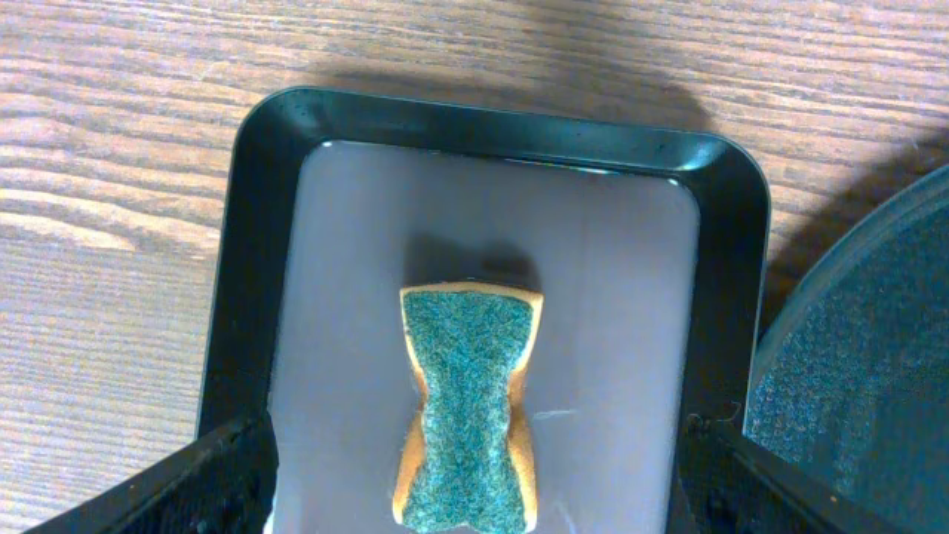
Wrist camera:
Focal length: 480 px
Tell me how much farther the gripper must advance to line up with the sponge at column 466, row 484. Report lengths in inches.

1.9 inches

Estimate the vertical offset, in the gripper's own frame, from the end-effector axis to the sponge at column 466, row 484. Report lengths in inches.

down by 2.8 inches

